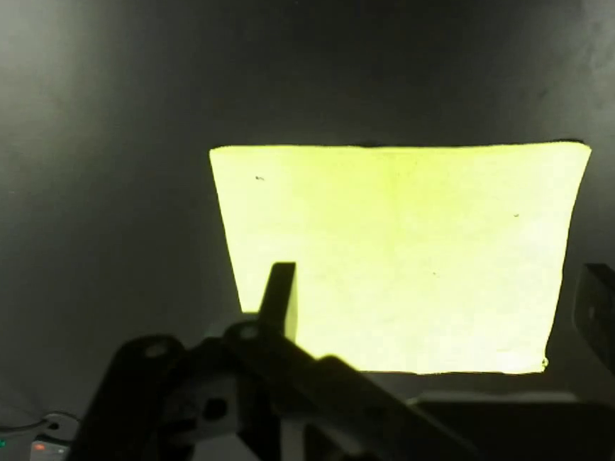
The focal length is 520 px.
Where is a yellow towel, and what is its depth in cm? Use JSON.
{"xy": [420, 229], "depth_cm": 54.3}
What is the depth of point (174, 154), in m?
0.51
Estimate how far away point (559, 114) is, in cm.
47.2
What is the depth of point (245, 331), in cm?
11.5
